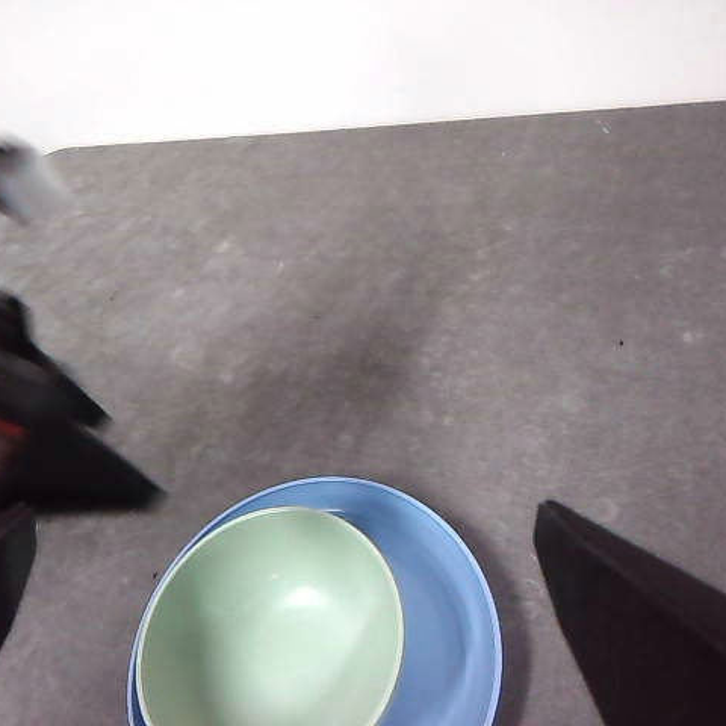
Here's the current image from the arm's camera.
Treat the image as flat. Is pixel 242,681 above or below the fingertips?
below
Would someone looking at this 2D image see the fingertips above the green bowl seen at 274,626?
yes
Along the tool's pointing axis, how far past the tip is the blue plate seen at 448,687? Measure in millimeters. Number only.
156
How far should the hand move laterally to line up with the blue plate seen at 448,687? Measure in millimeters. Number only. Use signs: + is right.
81
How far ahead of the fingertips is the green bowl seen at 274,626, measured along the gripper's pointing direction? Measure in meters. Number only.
0.203
